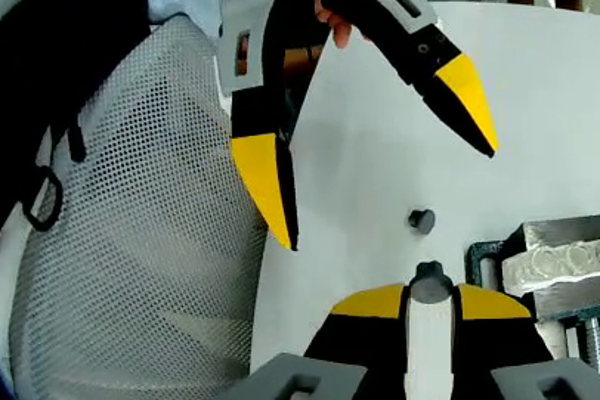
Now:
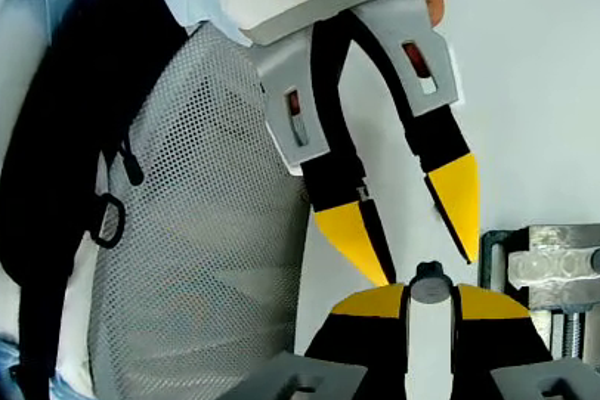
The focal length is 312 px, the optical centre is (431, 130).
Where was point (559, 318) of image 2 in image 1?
[573, 331]
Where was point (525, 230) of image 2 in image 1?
[518, 232]
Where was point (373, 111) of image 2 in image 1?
[337, 129]
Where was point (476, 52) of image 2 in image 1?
hidden
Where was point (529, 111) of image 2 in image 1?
[504, 121]
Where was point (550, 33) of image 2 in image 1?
[517, 52]
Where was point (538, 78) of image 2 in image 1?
[509, 92]
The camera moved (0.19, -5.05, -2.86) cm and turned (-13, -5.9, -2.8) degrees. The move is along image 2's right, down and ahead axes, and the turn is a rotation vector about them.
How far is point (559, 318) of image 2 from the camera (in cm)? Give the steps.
In image 1: (573, 331)
Lens distortion: too large to triangulate
Depth ≈ 19.1 cm
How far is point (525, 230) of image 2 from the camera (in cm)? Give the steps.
In image 1: (518, 232)
Lens distortion: too large to triangulate
Depth ≈ 21.6 cm
